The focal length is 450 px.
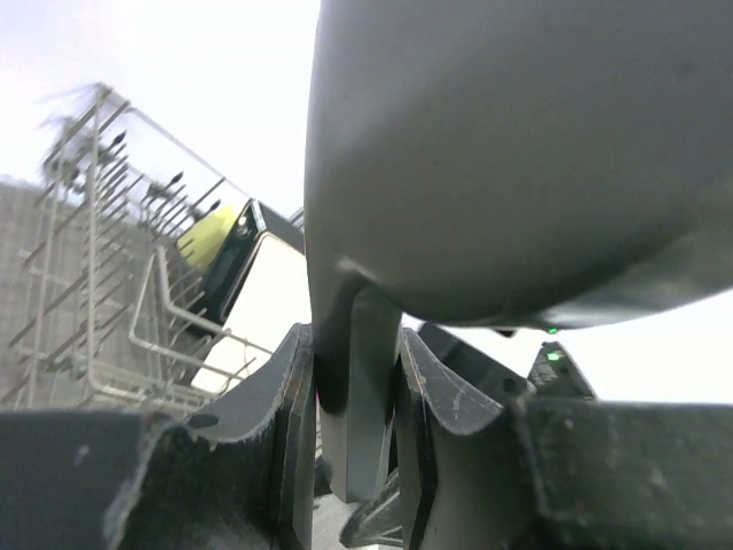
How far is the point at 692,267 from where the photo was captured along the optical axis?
6.2cm

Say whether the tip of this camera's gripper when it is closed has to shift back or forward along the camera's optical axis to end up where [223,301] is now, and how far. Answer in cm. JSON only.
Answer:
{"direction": "forward", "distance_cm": 43.2}

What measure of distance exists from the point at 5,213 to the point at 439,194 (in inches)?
25.70

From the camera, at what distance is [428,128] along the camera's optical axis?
0.247ft

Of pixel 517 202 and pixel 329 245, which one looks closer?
pixel 517 202

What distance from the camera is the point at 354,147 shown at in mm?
85

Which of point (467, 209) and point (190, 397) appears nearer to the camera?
point (467, 209)

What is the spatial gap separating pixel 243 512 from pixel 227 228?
67.0 centimetres

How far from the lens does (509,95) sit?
0.218 feet

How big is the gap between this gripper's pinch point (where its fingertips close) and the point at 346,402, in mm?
29

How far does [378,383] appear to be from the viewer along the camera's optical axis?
4.76 inches

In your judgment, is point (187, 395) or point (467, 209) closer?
point (467, 209)

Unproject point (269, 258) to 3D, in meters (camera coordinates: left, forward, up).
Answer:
(0.131, 0.601, 0.026)

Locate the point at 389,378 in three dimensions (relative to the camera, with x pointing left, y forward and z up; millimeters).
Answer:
(-6, 120, -27)

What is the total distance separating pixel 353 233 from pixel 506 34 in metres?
0.044

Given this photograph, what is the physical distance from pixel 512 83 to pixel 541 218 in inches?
0.80

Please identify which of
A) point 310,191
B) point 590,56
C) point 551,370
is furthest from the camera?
point 551,370

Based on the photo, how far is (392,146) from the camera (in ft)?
0.263

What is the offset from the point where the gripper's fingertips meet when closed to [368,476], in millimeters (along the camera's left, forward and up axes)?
(-3, 9, -52)

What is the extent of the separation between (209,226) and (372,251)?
67.8 centimetres

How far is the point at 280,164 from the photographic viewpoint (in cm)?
85.0

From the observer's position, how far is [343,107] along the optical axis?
0.281 ft

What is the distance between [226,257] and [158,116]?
24.3 centimetres

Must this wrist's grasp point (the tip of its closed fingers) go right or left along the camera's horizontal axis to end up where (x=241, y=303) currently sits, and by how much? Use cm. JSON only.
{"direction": "left", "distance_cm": 15.8}

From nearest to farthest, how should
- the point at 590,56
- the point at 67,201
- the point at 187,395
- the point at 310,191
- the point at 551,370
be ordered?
1. the point at 590,56
2. the point at 310,191
3. the point at 551,370
4. the point at 187,395
5. the point at 67,201

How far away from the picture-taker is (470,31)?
0.068 metres

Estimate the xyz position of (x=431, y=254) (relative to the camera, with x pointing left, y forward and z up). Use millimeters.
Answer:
(-12, 82, 4)
